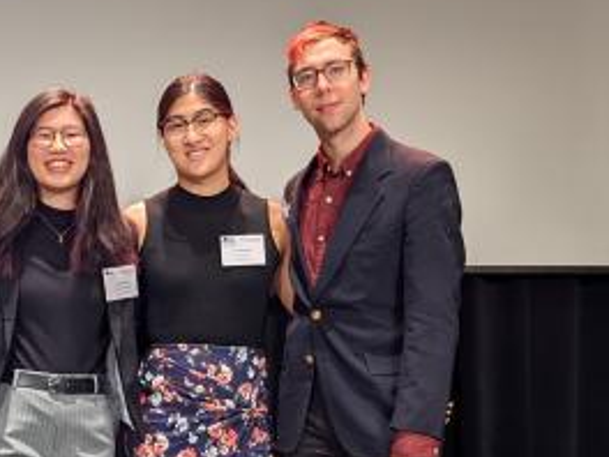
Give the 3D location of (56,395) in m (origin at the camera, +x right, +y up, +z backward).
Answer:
(-0.44, -0.30, -2.11)

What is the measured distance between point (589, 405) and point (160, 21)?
7.30 feet

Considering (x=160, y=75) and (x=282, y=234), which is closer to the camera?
(x=282, y=234)

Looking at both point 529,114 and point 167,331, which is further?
point 529,114

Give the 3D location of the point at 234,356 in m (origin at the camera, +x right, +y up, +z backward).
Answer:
(-0.13, -0.24, -2.26)

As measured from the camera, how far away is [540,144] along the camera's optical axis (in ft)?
15.4

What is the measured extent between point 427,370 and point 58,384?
647mm

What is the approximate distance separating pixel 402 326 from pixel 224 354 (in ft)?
1.07

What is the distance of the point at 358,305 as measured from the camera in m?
2.21

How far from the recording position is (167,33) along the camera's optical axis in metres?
4.48

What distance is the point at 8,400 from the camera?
2.10 m

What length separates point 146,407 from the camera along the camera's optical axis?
7.32 feet

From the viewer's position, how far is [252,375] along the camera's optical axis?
227 centimetres

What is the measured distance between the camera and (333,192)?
2307 millimetres

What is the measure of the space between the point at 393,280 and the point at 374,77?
246 centimetres

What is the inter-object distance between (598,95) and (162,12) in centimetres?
164

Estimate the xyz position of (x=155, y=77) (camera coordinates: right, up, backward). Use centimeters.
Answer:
(-55, 55, -446)

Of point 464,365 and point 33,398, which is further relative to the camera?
point 464,365

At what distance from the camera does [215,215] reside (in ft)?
7.62

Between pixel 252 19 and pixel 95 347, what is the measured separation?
8.38ft

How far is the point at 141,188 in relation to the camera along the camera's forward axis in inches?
170
